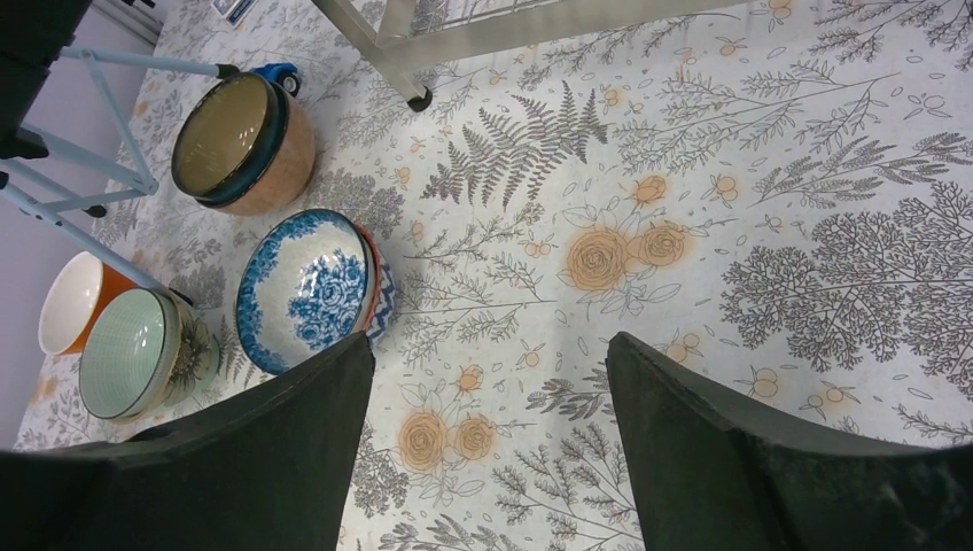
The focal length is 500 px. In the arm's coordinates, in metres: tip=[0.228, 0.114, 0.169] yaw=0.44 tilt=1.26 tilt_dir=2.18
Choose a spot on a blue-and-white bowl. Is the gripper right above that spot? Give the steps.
Blue-and-white bowl: at (305, 281)
Spot straight below the gripper: (627, 396)
Offset right in the image ≈ -0.234 m
Offset up in the image ≈ 0.098 m
Image right, in the arm's axes = (cos(yaw), sin(yaw)) = (cos(0.44), sin(0.44)) = (0.905, 0.426)
Image up, in the arm's axes = (-sin(yaw), cos(yaw)) = (-0.426, 0.905)
Move = offset right * image right + offset up * image up = -0.234 * (0.905, 0.426) + 0.098 * (-0.426, 0.905) = (-0.254, -0.011) m
New position = tip + move = (0.228, 0.114) + (-0.254, -0.011) = (-0.026, 0.103) m
Distance to move = sqrt((-0.254)^2 + (-0.011)^2) = 0.254 m
Lined up (within 0.02 m)? 0.254 >= 0.02, so no
